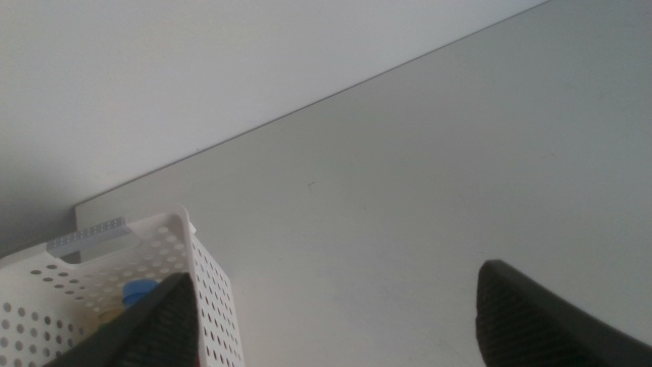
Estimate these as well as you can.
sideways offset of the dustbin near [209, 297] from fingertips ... Left by 9.9 cm.
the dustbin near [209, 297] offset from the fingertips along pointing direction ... 22.1 cm.
